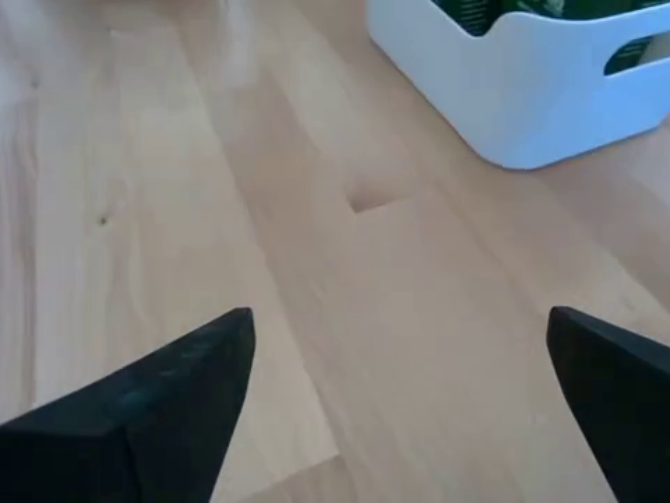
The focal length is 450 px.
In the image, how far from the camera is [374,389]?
16.2cm

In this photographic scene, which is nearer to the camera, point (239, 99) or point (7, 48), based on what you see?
point (239, 99)

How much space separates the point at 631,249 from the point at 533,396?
0.290ft

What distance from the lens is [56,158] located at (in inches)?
10.04

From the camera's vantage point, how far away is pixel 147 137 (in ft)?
0.860

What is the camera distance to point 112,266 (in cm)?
20.6

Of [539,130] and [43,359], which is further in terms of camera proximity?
[539,130]

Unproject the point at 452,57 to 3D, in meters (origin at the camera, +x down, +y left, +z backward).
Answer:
(-0.097, -0.059, -0.223)

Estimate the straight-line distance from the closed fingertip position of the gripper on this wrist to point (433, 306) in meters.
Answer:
0.076

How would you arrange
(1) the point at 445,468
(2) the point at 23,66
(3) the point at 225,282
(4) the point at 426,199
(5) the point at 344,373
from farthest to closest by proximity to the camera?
(2) the point at 23,66 > (4) the point at 426,199 > (3) the point at 225,282 > (5) the point at 344,373 > (1) the point at 445,468

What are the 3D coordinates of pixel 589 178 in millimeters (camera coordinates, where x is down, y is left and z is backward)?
(-37, -129, -221)

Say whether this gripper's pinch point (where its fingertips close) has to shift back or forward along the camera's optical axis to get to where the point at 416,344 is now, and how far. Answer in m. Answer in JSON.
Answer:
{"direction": "forward", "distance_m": 0.064}

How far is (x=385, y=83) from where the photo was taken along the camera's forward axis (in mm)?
283

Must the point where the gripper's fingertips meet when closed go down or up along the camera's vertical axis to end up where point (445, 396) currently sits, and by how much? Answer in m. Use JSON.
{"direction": "down", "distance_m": 0.032}

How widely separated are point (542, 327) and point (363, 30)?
0.832 ft

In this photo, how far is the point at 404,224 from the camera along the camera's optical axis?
0.210 m

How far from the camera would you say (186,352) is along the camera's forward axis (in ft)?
0.256

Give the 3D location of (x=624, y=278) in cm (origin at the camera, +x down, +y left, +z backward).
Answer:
(1.1, -12.2, -18.3)

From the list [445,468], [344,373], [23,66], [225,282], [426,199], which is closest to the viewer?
[445,468]

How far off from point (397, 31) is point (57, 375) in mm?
248

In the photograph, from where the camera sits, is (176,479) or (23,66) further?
(23,66)

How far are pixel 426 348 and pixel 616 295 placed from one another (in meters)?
0.083

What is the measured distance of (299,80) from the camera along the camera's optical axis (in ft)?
0.952

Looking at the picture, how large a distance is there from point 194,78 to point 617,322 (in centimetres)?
27.5

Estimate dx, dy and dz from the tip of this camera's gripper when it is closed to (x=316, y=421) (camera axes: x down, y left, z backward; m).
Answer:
(0.040, 0.025, -0.049)

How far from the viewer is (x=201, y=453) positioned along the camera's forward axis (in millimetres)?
77

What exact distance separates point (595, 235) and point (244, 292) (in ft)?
0.517
